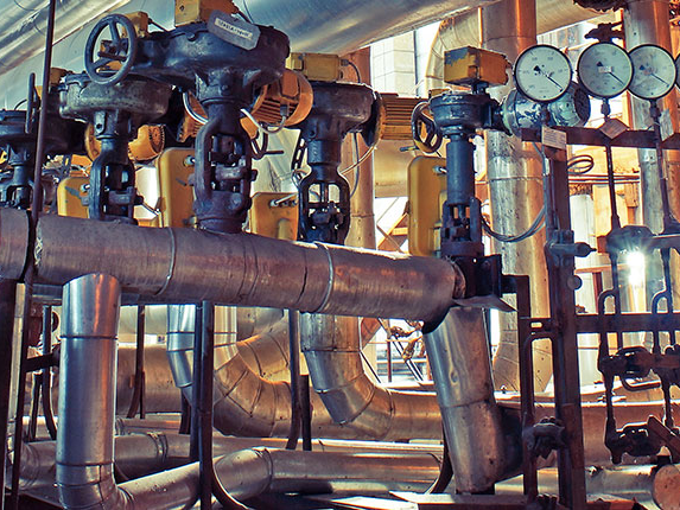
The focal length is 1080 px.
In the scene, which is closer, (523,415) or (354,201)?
(523,415)

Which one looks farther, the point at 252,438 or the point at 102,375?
the point at 252,438

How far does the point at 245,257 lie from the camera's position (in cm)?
420

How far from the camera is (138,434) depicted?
5322 millimetres

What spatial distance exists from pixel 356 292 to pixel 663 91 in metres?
1.72

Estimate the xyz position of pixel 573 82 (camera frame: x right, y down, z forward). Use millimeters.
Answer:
(1062, -788, 4961)

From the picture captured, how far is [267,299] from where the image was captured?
14.3ft

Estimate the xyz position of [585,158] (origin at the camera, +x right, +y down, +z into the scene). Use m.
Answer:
(1.40, -0.55, 6.21)

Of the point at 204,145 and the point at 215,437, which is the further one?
the point at 215,437

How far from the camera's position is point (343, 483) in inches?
210

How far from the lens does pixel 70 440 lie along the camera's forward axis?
150 inches

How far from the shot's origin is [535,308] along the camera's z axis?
30.4ft

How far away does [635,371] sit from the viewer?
15.3 feet

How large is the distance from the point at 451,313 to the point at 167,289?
4.64 ft

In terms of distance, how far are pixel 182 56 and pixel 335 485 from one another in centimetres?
229

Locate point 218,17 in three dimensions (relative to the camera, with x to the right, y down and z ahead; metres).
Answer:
(-0.47, -0.92, 4.15)

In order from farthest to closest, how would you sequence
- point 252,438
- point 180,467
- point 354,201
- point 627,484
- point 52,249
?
point 354,201
point 252,438
point 627,484
point 180,467
point 52,249

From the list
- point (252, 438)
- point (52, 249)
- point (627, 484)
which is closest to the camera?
point (52, 249)

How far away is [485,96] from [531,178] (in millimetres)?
4063

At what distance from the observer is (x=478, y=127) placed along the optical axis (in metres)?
5.07

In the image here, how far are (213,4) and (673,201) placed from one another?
22.9 feet

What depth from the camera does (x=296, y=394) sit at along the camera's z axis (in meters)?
5.42

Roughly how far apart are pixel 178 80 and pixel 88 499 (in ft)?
5.66
